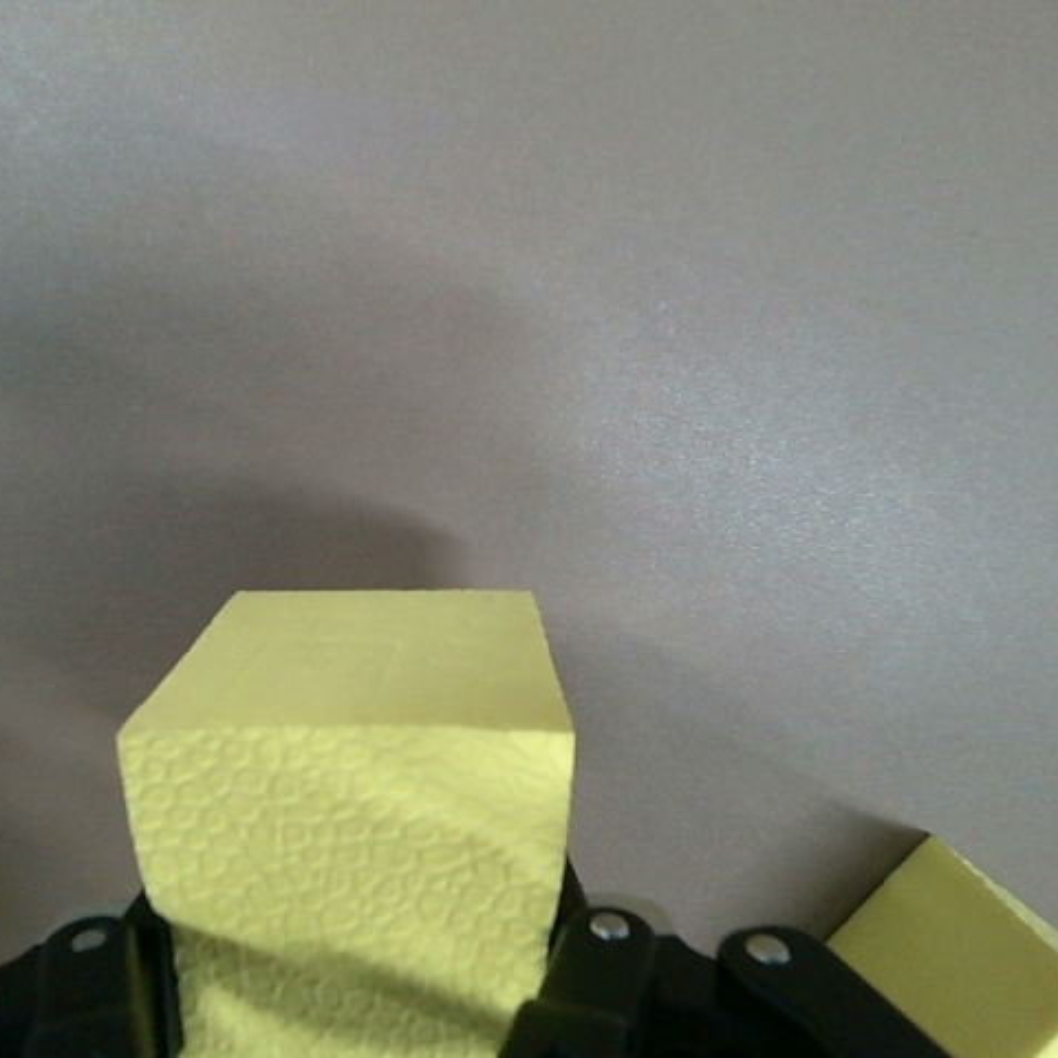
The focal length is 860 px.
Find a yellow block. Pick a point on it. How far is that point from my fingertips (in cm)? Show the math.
Where the fingertips would meet: pixel (374, 843), depth: about 16.4 cm
Yellow block: pixel (349, 765), depth: about 11.1 cm
Ahead = object depth - fingertip depth = 11.1 - 16.4 = -5.3 cm
Right of the fingertips: about 0.0 cm
Down from the fingertips: about -2.9 cm
Straight-line distance = sqrt(ahead^2 + right^2 + down^2) = sqrt((-5.3)^2 + 0.0^2 + (-2.9)^2) = 6.0 cm
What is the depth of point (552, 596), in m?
0.212
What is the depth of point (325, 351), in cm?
20.5
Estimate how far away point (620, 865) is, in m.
0.223
